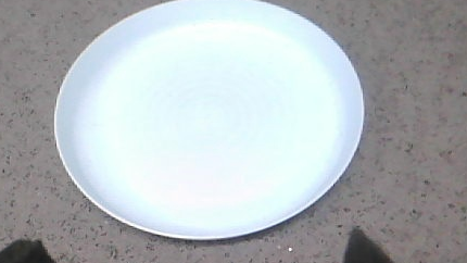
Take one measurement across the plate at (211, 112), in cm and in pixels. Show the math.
Physical size ≈ 18.3 cm
Edge pixels: (55, 117), (362, 117)
Size in the image = 362 - 55 = 307 px
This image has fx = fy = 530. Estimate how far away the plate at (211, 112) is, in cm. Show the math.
Depth = focal length * physical size / size in the image = 530 * 18.3 / 307 = 31.6 cm
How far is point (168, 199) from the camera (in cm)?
30.9
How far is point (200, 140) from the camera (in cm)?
33.2
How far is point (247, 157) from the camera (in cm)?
32.2
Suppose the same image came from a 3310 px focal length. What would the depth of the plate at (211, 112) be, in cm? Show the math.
Depth = focal length * physical size / size in the image = 3310 * 18.3 / 307 = 197.3 cm
